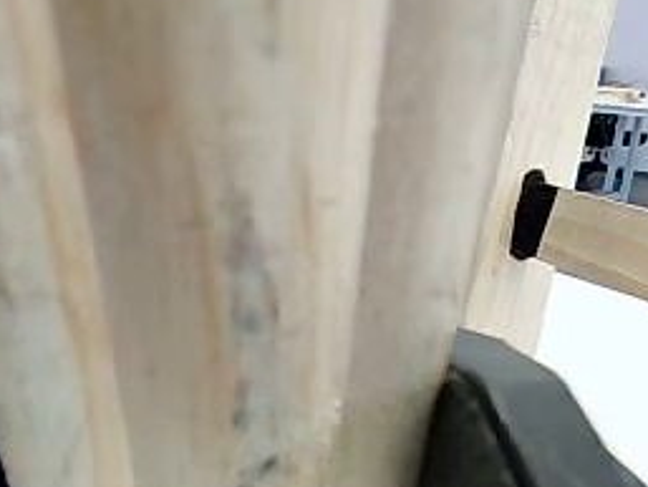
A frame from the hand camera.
Query: Range to the spot at (x=119, y=397)? In centimeters, please.
Result: 6.0 cm
Query: Please identify which of the spot at (x=39, y=394) and the spot at (x=588, y=253) is nearest the camera.
Result: The spot at (x=39, y=394)
Query: How far is the spot at (x=311, y=452) from where the picture was taken? In centimeters, please.
Result: 6.7 cm
Query: Report the depth value at the spot at (x=366, y=268). In centimeters, please.
Result: 6.2 cm
